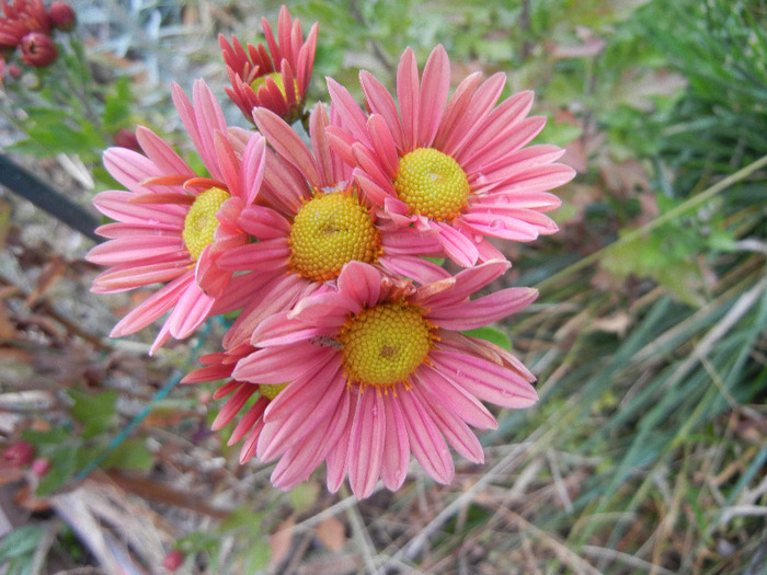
Ignore everything else; how wide is the narrow pink petal near <482, 309>? [centimetres]
Answer:
0.5 centimeters
What depth would a depth sensor at the camera report for the narrow pink petal near <482, 309>? [centimetres]
Answer:
12.8 centimeters
How wide must the gripper open to fit around the yellow disc floret near <386, 343>? [centimetres]
Answer:
1.8 centimeters
Compared to 2.9 centimeters, is the yellow flower center near <332, 236> wider? (yes/no)
Answer:
no
For a 18 centimeters opening, is the cluster of pink flowers near <338, 257> narrow enough? (yes/no)
Answer:
yes
